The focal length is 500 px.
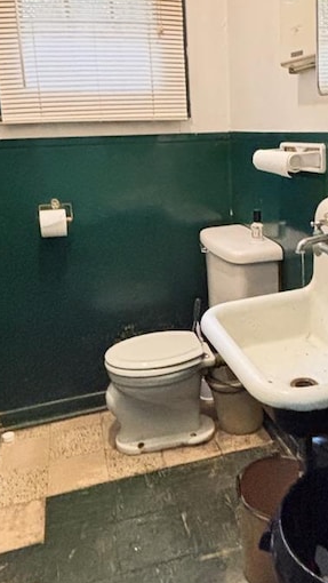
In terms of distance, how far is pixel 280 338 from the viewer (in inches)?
57.3

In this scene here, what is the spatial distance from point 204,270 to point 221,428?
28.1 inches

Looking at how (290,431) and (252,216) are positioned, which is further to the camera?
(252,216)

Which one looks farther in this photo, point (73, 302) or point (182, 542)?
point (73, 302)

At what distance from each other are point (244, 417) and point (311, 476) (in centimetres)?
94

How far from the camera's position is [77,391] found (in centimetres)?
241

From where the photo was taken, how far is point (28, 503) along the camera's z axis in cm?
191

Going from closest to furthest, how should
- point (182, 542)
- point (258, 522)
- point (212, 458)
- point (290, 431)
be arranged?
point (290, 431) < point (258, 522) < point (182, 542) < point (212, 458)

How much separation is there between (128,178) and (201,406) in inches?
41.7

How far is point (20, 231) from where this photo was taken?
7.10ft

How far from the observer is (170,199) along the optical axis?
2.24 meters

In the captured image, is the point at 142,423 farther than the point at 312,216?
Yes

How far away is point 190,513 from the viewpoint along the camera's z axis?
5.73 ft

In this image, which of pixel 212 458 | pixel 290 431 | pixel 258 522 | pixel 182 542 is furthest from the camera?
pixel 212 458

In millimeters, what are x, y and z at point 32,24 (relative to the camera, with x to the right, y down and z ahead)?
(-511, -1062, 1938)

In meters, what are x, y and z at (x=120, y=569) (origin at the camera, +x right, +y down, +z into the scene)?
(-0.11, 0.80, 1.58)

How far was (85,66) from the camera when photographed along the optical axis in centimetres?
201

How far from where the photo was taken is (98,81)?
80.0 inches

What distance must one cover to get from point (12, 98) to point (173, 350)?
118 centimetres

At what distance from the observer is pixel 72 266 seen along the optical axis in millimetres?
2245

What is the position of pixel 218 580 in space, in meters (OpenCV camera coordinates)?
(0.17, 0.80, 1.49)

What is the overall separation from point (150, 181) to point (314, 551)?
5.11ft

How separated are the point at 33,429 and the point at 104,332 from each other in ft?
1.68
